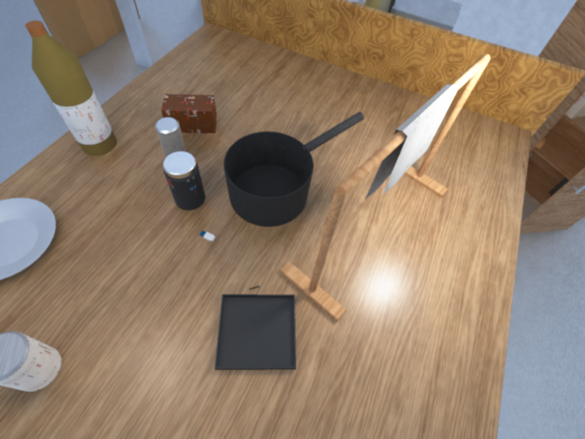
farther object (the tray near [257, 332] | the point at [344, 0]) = point at [344, 0]
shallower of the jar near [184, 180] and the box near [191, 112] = jar
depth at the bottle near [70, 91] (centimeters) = 74
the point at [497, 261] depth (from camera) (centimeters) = 80
